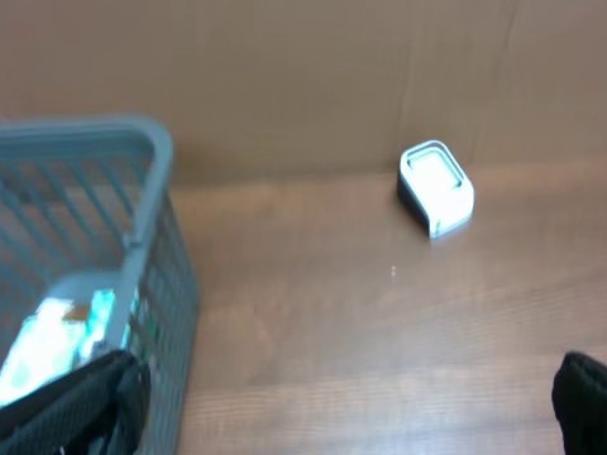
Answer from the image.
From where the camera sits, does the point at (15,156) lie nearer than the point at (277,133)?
Yes.
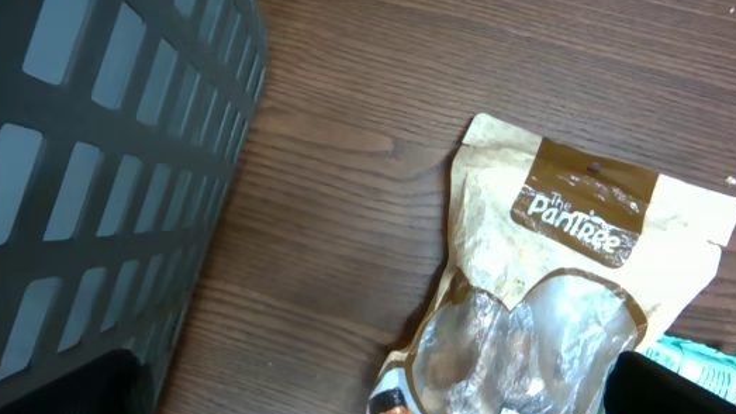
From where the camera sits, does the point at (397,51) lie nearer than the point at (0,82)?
No.
